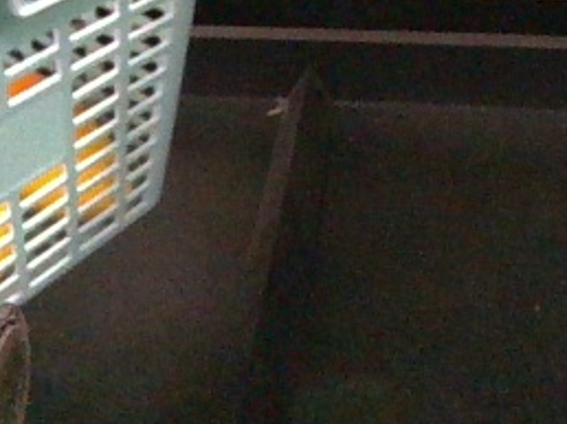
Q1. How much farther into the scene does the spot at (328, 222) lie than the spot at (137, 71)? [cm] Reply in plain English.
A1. Looks like 37.8 centimeters.

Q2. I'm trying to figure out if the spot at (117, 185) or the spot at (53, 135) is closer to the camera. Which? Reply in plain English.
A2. The spot at (53, 135) sits closer.

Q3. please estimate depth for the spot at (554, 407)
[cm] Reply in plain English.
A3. About 59.4 centimeters from the camera.

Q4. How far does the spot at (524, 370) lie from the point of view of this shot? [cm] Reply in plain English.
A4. The camera is 62.4 centimeters from the spot at (524, 370).

